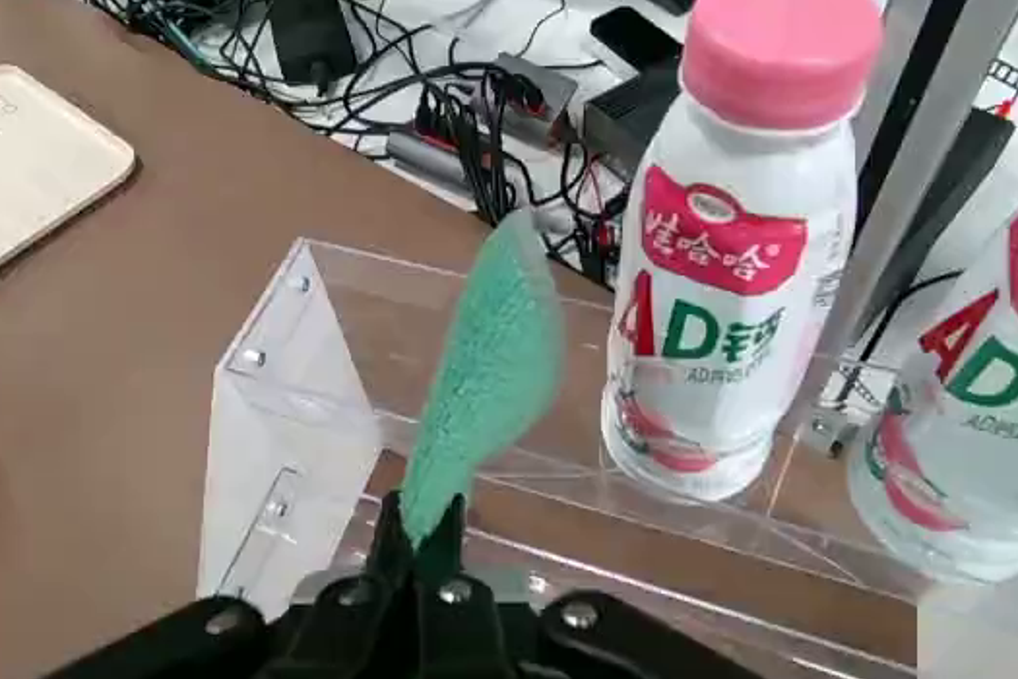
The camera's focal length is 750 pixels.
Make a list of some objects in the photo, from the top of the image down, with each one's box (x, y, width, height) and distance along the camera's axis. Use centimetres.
black box: [584, 56, 97, 124]; 64.2 cm
black box: [853, 109, 161, 231]; 57.3 cm

